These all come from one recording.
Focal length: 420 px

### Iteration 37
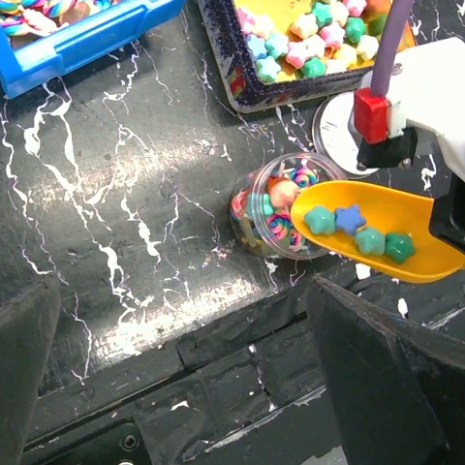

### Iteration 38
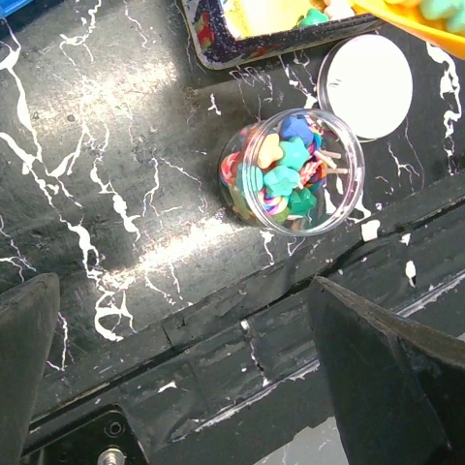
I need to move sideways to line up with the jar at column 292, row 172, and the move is 0.07 metres to the right.
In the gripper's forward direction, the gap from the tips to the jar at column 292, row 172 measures 0.13 metres.

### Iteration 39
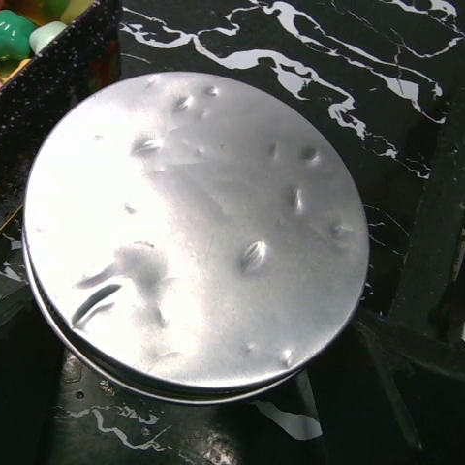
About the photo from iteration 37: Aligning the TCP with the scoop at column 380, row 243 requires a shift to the right.
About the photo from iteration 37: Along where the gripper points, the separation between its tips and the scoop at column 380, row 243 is 0.10 metres.
